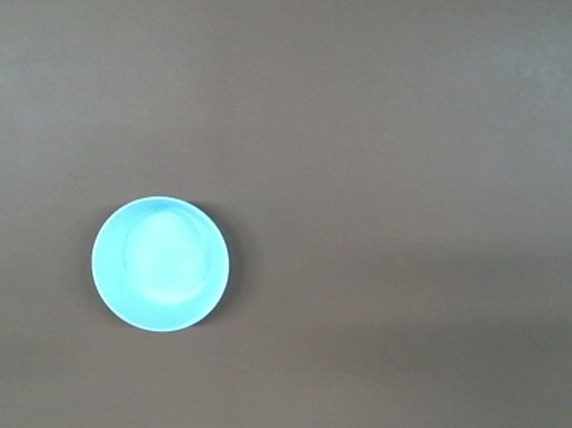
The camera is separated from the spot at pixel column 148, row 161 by 0.515 meters.
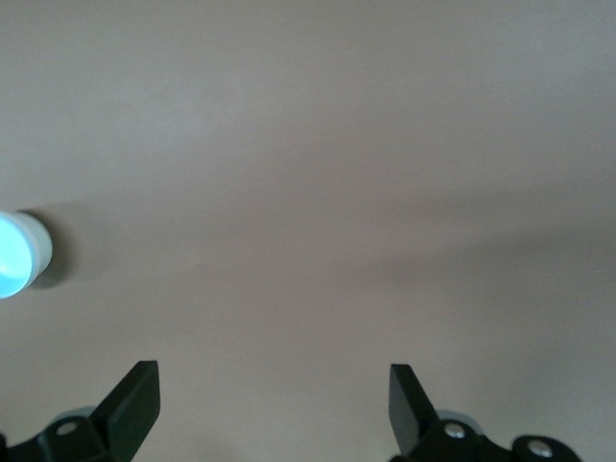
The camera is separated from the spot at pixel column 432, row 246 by 0.543 meters.
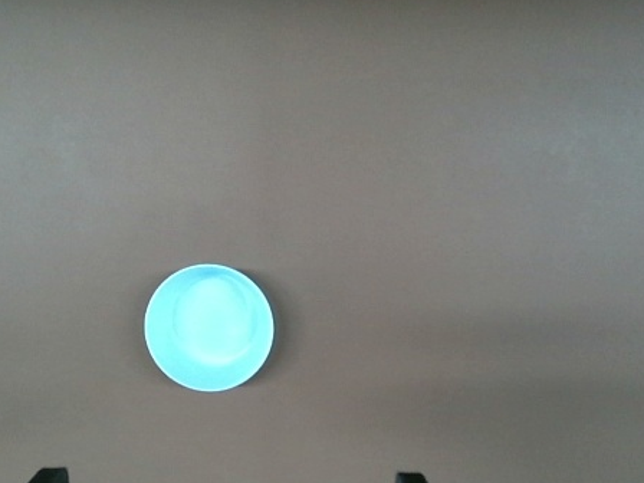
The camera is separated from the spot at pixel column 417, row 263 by 0.552 meters.
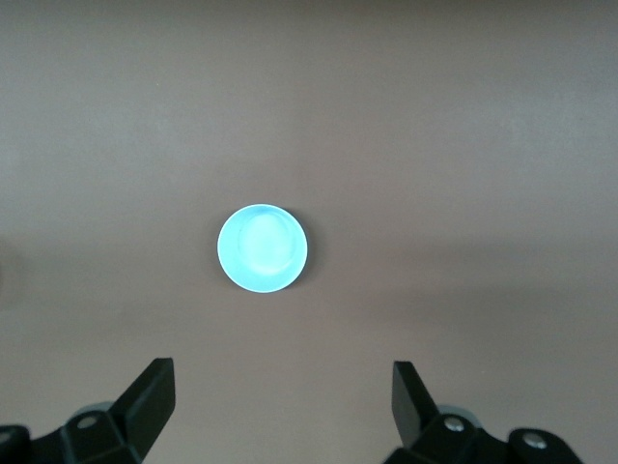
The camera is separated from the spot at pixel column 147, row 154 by 0.524 meters.
